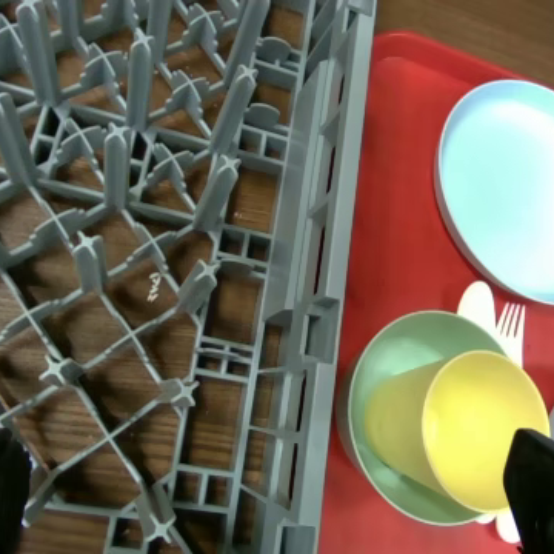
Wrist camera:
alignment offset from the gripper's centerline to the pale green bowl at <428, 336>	Right: 10.1 centimetres, then down: 9.7 centimetres.
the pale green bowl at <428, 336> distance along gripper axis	19.2 centimetres.
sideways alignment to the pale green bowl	Right: 10.1 centimetres.
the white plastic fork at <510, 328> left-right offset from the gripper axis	Right: 17.6 centimetres.
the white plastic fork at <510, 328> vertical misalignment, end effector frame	Down: 11.9 centimetres.
